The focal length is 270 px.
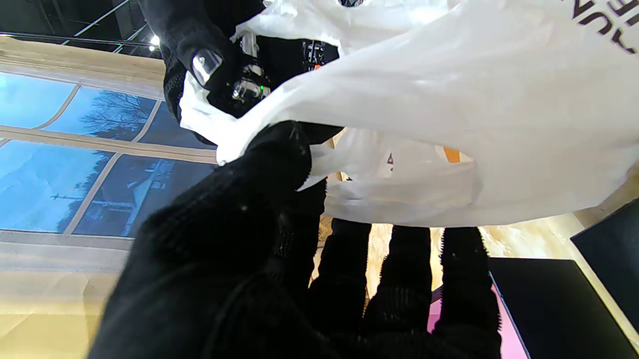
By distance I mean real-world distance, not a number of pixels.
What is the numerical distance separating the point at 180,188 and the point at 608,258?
675mm

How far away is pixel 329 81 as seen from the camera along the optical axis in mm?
95

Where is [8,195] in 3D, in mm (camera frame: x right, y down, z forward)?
(-587, 21, 508)

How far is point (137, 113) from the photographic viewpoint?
80.5cm

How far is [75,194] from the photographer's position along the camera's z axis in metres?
0.54

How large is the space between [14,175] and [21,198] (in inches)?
3.03

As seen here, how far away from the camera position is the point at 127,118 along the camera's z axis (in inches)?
30.61

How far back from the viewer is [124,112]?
0.79 m

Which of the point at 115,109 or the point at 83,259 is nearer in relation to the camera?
the point at 83,259

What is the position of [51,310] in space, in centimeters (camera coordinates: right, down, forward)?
(-38.9, 18.5, 39.2)

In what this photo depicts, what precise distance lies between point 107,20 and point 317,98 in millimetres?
4325

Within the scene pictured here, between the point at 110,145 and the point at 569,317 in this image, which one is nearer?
the point at 569,317

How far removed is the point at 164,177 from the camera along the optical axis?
25.24 inches

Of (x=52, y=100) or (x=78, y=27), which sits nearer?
(x=52, y=100)

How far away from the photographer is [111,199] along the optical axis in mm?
558

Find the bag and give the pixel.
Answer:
(449, 99)

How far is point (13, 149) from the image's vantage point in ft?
1.95

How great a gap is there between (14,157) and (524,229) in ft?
2.97
